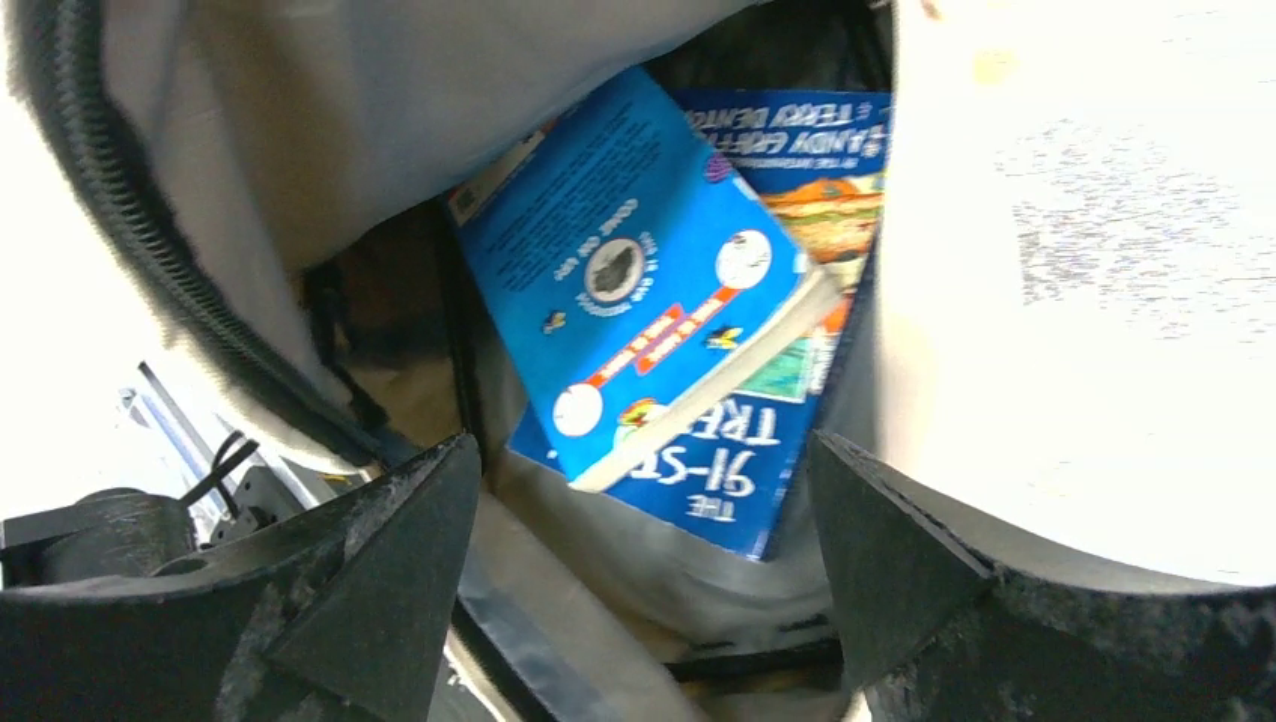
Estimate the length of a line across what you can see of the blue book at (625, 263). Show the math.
Physical size ~ 12.7 cm
Opposite edges: (512, 355), (737, 174)
Size in pixels = sqrt((737 - 512)**2 + (355 - 174)**2) = 289 px
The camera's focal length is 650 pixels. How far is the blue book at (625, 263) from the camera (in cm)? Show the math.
Distance = focal length * physical size / size in pixels = 650 * 12.7 / 289 = 28.6 cm
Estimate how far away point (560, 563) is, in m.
0.27
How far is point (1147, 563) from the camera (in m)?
0.23
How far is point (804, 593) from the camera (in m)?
0.26
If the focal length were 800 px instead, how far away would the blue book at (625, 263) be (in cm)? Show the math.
Distance = focal length * physical size / size in pixels = 800 * 12.7 / 289 = 35.2 cm
